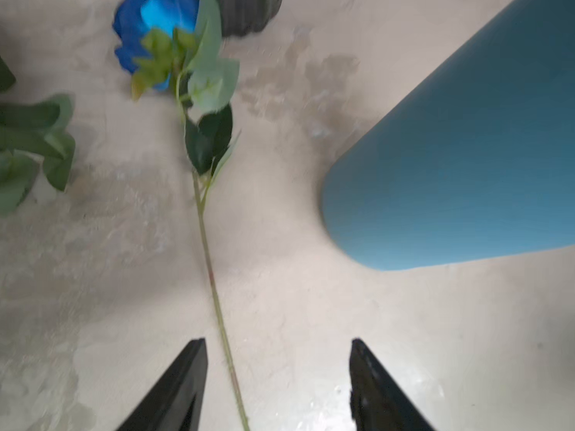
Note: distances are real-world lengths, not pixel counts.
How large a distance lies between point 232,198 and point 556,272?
313 millimetres

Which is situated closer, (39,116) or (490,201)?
(490,201)

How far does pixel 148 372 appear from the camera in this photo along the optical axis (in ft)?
0.576

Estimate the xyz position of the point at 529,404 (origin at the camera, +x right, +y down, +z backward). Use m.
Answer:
(0.200, 0.146, -0.229)

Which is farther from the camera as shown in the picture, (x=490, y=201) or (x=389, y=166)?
(x=389, y=166)

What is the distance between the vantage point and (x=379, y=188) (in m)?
0.144

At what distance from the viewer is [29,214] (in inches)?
7.02

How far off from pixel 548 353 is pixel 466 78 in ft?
0.897

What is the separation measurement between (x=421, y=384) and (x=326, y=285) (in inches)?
4.07

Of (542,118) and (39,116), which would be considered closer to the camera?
(542,118)

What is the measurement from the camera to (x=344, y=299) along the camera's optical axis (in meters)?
0.214

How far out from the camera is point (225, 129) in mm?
192

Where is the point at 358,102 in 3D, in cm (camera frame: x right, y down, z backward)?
(6.9, -10.4, -25.5)

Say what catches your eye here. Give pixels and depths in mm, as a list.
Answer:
- blue flower (206, 144): 186 mm
- blue vase (500, 144): 85 mm

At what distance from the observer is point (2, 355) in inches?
6.31

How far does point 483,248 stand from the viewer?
118mm

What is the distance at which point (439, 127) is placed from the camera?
4.05 inches

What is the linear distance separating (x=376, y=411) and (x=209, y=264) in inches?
5.96
